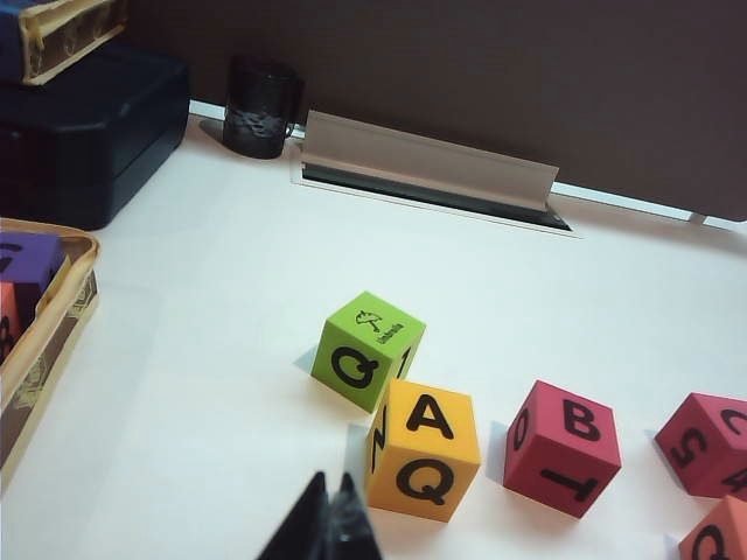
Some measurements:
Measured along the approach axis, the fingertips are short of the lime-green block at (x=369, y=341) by 8.2 in.
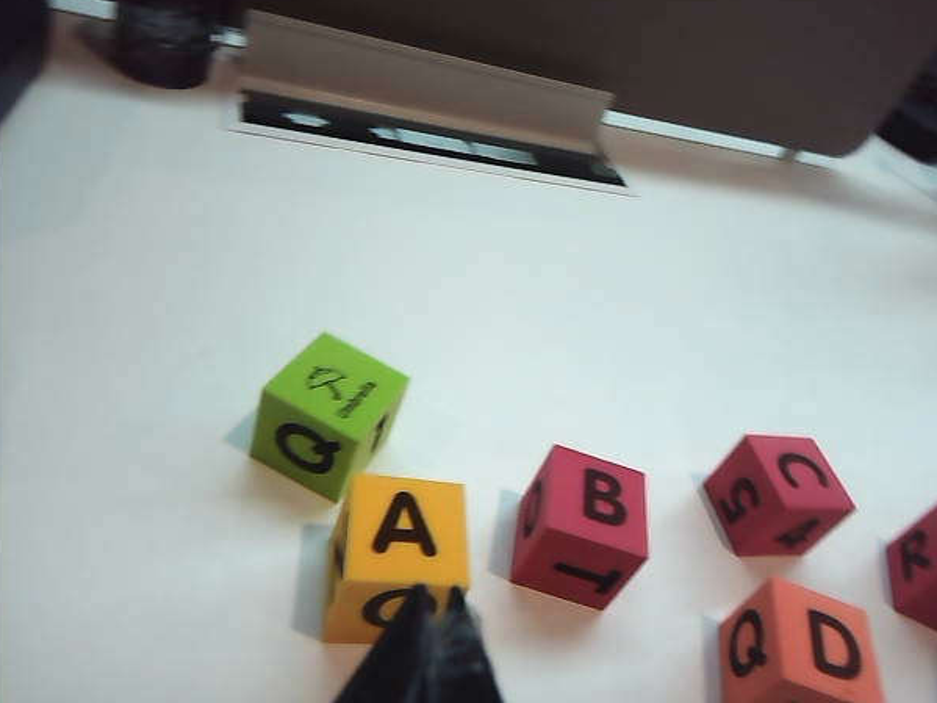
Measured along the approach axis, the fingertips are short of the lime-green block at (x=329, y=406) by 8.1 in.
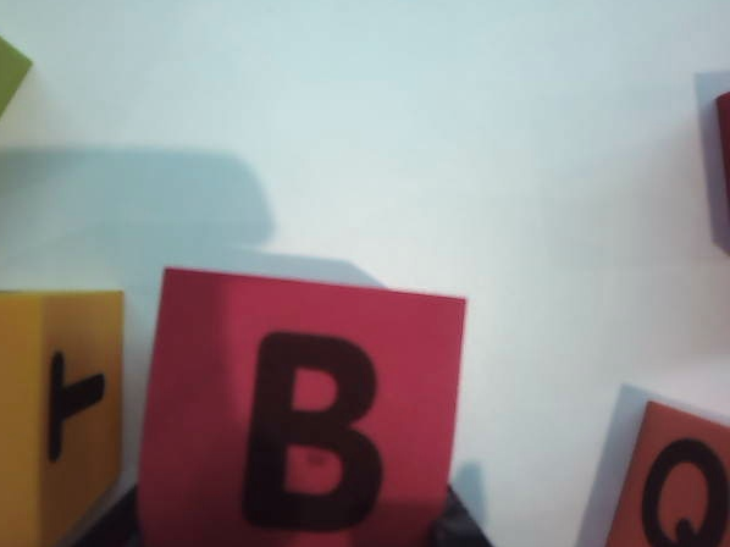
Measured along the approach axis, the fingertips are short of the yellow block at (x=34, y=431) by 0.4 in.
